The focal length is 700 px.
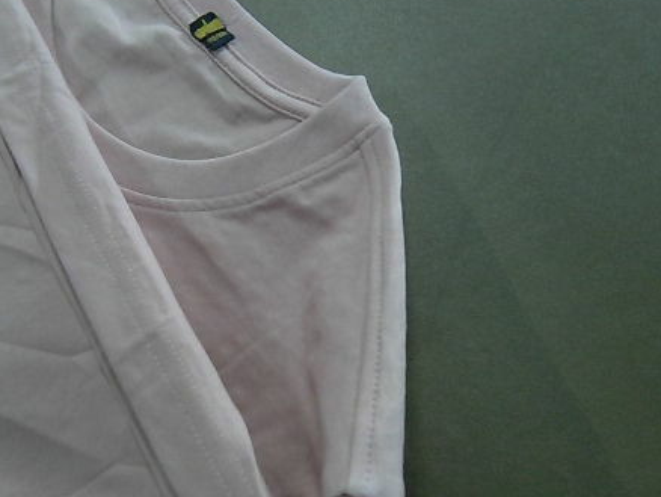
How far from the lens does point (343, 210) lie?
23.9 centimetres

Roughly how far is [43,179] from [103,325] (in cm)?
6.1

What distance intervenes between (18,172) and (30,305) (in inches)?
2.04

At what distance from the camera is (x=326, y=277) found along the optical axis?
0.231 m

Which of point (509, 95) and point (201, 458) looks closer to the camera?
point (201, 458)

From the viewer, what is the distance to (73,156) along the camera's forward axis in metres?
0.237

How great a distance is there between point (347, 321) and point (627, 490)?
0.095 m

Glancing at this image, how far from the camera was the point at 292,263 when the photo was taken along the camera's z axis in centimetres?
23.6

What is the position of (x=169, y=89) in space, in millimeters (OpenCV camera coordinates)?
(-62, -61, 266)

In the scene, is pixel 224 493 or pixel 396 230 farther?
pixel 396 230

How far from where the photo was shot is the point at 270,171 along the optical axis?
0.248 m

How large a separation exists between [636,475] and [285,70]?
0.179 meters

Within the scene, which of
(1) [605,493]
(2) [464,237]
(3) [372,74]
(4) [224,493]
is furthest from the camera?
(3) [372,74]

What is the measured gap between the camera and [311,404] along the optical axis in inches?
8.64

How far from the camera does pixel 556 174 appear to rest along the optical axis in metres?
0.245

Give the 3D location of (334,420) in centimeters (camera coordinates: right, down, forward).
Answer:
(0.1, 5.1, 20.6)

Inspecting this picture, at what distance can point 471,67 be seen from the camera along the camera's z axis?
10.27 inches

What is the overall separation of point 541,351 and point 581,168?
0.066 m

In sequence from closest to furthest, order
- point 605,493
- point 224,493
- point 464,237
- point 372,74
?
point 224,493
point 605,493
point 464,237
point 372,74

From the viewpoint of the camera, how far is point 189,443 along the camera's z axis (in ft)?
0.642

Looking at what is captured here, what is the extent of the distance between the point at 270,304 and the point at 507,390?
0.263ft

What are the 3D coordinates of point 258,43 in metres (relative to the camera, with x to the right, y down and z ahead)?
(-0.028, -0.079, 0.270)

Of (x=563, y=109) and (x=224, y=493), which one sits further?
(x=563, y=109)
